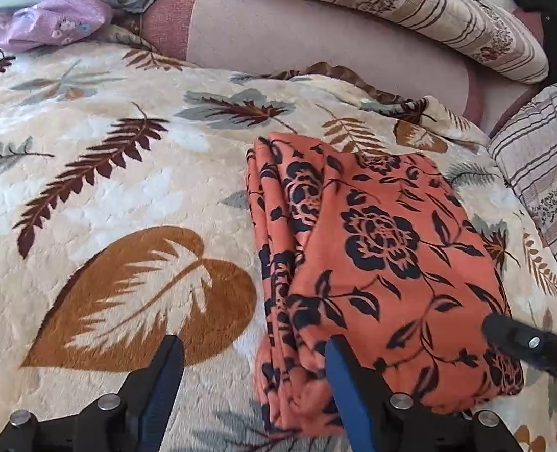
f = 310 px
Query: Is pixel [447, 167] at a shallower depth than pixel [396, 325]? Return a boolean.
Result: false
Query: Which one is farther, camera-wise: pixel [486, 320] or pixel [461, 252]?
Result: pixel [461, 252]
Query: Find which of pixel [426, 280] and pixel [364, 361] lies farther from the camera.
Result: pixel [426, 280]
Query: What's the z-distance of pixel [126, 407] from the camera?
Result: 7 centimeters
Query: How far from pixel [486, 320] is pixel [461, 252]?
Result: 10 centimeters
